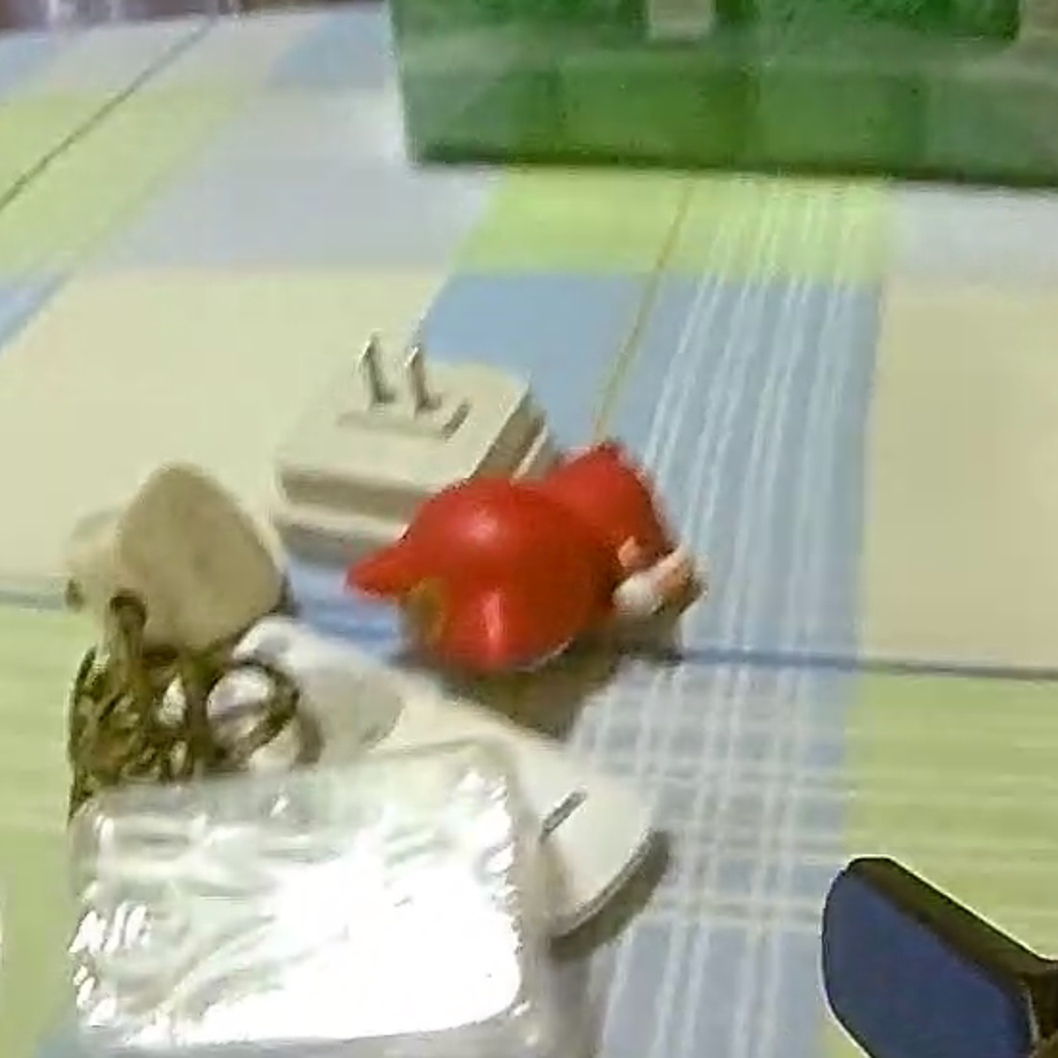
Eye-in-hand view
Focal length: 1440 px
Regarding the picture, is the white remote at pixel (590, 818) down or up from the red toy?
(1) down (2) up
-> 1
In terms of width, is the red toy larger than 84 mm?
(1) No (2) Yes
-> 1
